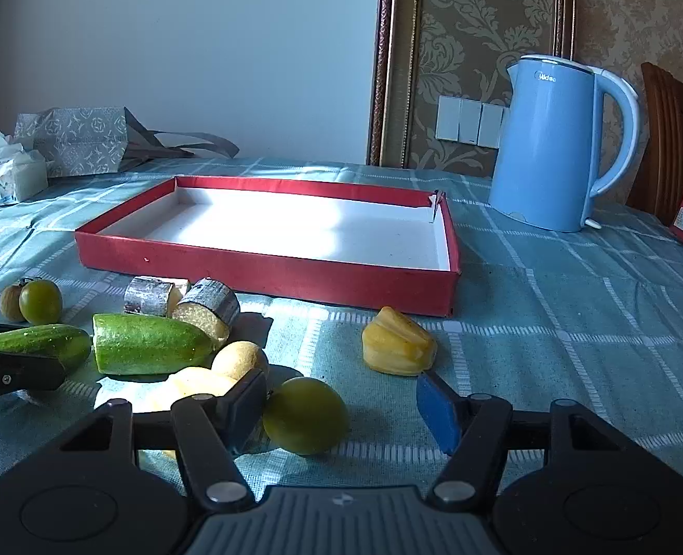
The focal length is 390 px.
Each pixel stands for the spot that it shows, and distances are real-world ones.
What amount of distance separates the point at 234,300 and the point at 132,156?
531 mm

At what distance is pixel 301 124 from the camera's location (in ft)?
2.543

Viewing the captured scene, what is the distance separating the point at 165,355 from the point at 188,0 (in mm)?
876

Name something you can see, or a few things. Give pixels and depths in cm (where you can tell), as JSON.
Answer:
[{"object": "checked teal cloth", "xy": [579, 329], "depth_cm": 25.9}, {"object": "tissue pack", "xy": [2, 178]}, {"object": "green tomato", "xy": [306, 422], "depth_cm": 14.6}, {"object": "blue kettle", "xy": [553, 147], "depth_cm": 43.0}, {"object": "patterned bag", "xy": [75, 139], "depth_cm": 54.8}]

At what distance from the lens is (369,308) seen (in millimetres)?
268

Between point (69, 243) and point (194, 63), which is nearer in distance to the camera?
point (69, 243)

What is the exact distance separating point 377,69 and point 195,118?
0.425 metres

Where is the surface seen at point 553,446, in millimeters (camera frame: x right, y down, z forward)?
(43, 34, 64)

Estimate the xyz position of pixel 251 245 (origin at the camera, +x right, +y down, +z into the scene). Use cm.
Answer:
(-8.2, -2.9, 34.6)

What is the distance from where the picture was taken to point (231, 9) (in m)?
0.680

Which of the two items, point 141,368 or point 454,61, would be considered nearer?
point 141,368

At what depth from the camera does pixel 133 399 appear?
0.176 m

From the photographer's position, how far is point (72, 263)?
0.986 feet

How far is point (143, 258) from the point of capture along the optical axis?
0.273 m

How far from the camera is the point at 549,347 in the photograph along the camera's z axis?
23.7 centimetres

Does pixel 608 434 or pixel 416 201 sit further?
pixel 416 201

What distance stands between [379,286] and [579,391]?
148 millimetres

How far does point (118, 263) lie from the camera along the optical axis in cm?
28.1
